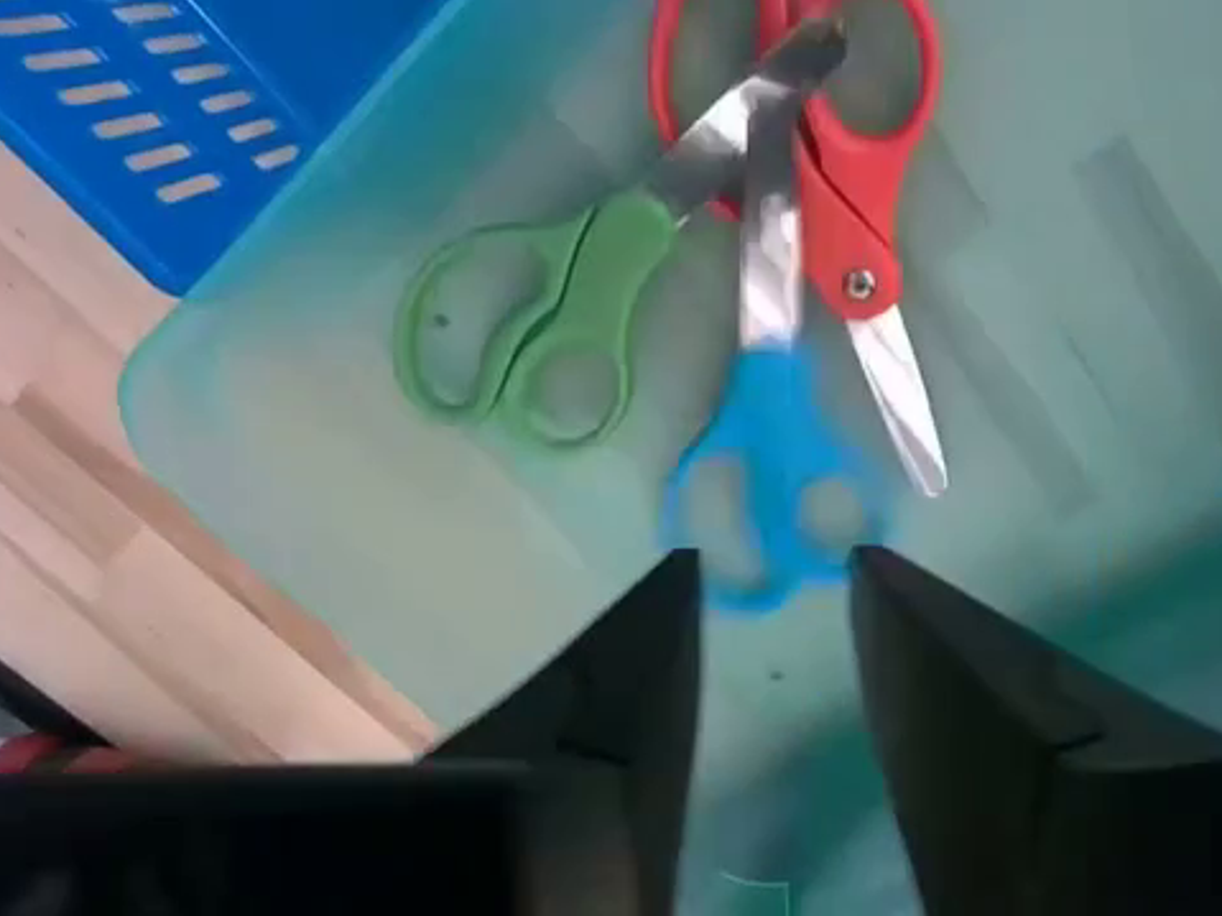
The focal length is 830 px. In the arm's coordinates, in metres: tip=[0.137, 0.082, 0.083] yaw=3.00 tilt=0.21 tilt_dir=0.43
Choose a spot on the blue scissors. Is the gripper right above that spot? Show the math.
Blue scissors: at (774, 432)
Where the gripper would land: (832, 353)
Offset right in the picture ≈ -0.012 m
Offset up in the picture ≈ -0.020 m
Picture right, in the arm's axes = (cos(yaw), sin(yaw)) = (cos(3.00), sin(3.00)) = (-0.990, 0.141)
Picture up, in the arm's axes = (-sin(yaw), cos(yaw)) = (-0.141, -0.990)
Move = offset right * picture right + offset up * picture up = -0.012 * (-0.990, 0.141) + (-0.020) * (-0.141, -0.990) = (0.015, 0.018) m
Goal = tip + move = (0.137, 0.082) + (0.015, 0.018) = (0.152, 0.100) m
Distance to move = sqrt(0.015^2 + 0.018^2) = 0.023 m
Lined up (within 0.02 m)? 0.023 >= 0.02, so no
